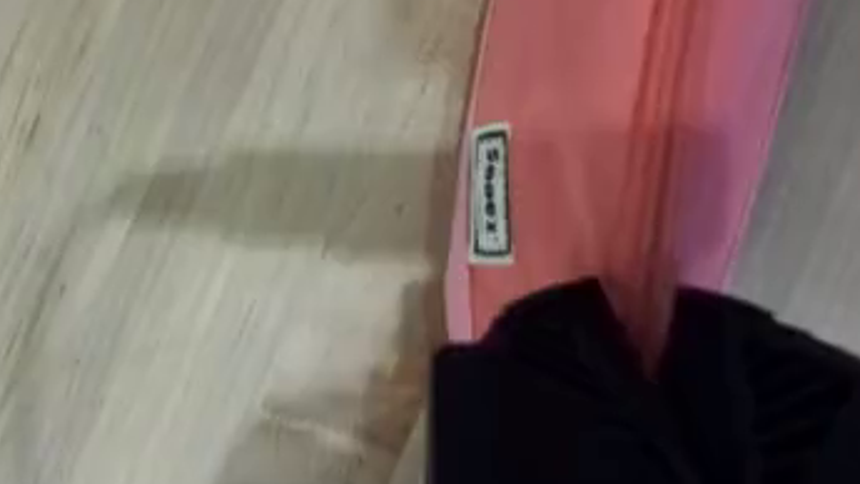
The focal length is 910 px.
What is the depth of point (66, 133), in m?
0.28
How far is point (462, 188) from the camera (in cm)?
26.6
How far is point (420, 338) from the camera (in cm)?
28.1
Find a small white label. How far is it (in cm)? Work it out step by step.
Pixel: (487, 153)
Edges: (491, 125), (491, 263)
Size in pixels = 263 − 125 = 138 px
Actual size ≈ 3.5 cm
Depth = focal length × actual size ÷ size in pixels = 910 × 3.5 ÷ 138 = 23.1 cm
